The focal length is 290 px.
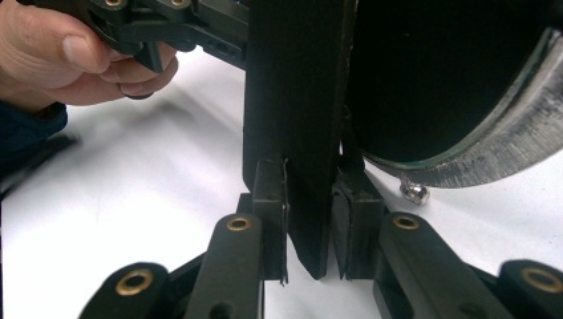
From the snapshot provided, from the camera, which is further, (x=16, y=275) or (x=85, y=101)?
(x=85, y=101)

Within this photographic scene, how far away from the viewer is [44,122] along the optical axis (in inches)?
8.73

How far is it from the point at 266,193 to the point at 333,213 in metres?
0.022

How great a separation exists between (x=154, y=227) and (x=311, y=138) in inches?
4.87

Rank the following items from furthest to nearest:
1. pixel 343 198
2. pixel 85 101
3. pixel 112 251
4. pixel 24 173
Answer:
pixel 24 173 > pixel 85 101 > pixel 112 251 > pixel 343 198

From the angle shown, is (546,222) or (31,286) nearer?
(546,222)

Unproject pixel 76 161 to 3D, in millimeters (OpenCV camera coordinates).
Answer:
(-162, 1, 227)

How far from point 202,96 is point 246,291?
0.675ft

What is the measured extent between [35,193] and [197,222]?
0.492ft

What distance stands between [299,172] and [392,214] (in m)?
0.033

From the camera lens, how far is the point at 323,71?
79 millimetres

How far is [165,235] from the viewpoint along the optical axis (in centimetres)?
16.2

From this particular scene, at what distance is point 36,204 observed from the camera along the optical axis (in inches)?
8.21

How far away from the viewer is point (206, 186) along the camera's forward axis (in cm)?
17.5

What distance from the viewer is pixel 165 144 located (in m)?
0.211

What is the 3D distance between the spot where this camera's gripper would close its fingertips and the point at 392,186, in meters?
0.056

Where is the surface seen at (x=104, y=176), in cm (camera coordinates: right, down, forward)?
(-12.7, 1.1, 20.7)

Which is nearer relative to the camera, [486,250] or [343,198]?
[343,198]

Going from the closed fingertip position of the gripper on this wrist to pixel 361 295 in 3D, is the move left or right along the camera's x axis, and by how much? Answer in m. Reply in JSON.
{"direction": "right", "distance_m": 0.024}

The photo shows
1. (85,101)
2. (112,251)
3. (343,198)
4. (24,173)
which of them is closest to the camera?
(343,198)

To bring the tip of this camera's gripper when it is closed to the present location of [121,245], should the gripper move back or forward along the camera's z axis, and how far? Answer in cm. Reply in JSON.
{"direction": "forward", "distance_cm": 5.4}

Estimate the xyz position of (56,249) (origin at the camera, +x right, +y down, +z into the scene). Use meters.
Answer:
(-0.139, 0.055, 0.178)

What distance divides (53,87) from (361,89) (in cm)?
18.5

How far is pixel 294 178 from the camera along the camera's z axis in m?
0.098

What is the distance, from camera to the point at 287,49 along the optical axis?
0.301 ft

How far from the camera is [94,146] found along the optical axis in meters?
0.233

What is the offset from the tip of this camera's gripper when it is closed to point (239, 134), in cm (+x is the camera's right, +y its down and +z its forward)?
(-3.6, -2.5, 8.2)
